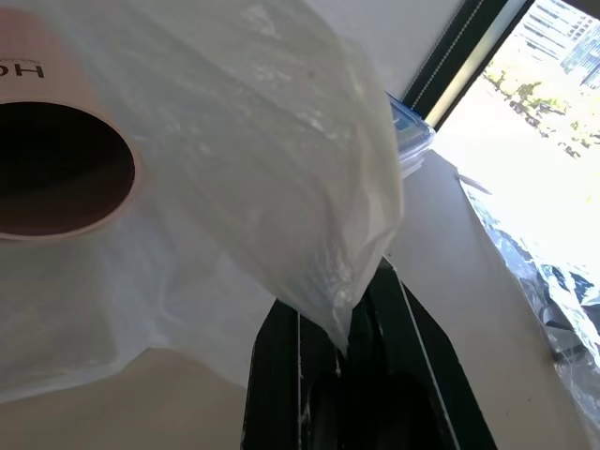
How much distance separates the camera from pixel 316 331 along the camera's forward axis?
6.3cm

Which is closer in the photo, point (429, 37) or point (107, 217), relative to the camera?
point (107, 217)

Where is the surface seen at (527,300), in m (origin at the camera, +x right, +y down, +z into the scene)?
(0.207, 0.068, 0.326)

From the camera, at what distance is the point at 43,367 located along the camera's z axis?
14.4 centimetres

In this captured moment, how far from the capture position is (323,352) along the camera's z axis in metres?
0.061

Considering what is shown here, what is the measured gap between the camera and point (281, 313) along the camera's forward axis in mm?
66

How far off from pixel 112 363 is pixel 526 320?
0.310 metres

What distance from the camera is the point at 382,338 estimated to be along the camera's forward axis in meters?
0.061

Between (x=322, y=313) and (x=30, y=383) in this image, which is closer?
(x=322, y=313)

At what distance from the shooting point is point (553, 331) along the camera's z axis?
0.971 ft

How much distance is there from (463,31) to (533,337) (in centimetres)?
64.2

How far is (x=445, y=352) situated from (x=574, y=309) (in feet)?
1.085

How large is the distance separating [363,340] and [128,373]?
5.15 inches

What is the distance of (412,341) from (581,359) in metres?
0.299

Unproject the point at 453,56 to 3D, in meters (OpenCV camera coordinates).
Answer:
(0.310, -0.331, 0.718)

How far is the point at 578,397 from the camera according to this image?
0.257m

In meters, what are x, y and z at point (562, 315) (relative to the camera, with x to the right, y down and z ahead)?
(0.222, 0.076, 0.303)

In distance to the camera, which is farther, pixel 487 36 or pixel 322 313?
pixel 487 36

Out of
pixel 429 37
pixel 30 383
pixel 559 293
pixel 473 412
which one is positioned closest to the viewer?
pixel 473 412

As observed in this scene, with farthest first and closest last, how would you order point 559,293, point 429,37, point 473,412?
point 429,37 → point 559,293 → point 473,412

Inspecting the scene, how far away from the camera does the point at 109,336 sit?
162mm

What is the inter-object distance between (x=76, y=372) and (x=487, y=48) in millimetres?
854

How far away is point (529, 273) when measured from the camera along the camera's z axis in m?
0.349
